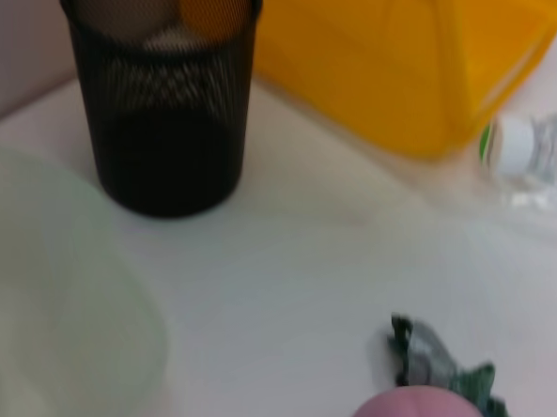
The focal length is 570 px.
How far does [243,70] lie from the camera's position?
10.09 inches

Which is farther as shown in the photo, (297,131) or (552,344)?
(297,131)

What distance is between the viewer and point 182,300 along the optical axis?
27.5 centimetres

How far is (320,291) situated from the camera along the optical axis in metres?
0.287

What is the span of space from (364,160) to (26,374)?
0.213 meters

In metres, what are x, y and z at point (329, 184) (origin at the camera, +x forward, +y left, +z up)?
(0.331, -0.029, 0.014)

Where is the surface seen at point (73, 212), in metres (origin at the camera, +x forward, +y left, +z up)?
(0.271, 0.097, -0.002)

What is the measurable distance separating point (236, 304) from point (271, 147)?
0.107m

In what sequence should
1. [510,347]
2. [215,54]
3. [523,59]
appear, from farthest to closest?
[523,59], [510,347], [215,54]

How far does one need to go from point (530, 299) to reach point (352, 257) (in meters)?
0.093

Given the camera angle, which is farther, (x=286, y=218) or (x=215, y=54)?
(x=286, y=218)

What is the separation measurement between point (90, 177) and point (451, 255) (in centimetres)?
20.1

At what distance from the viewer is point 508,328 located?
28.7cm

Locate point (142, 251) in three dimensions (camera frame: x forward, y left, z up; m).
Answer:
(0.289, 0.069, -0.022)

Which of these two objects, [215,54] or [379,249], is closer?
[215,54]

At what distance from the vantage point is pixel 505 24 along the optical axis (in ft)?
1.201

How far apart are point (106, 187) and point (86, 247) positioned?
1.80 inches

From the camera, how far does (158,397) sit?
0.247 metres

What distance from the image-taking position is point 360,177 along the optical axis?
1.105 feet

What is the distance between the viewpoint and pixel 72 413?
0.236 meters

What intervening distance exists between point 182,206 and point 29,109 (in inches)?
4.70

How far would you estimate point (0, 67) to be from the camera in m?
0.316

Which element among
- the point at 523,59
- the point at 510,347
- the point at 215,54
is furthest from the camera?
the point at 523,59
